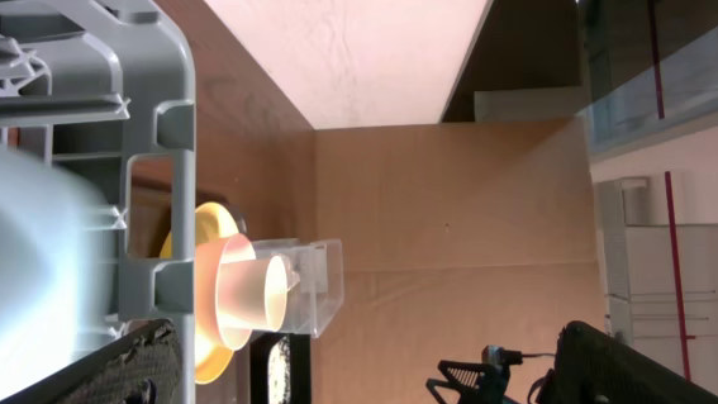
1. quick q: the point at (141, 137) farther from cam than the point at (717, 76)?
nope
2. Along the viewing direction, how far away is the point at (684, 284)?
121.8 inches
3. Can you tell how far the point at (548, 255) is from the camera?
44.6 inches
4. Give me the depth of the point at (538, 158).
45.3 inches
5. the depth at the point at (656, 61)?
111.8 inches
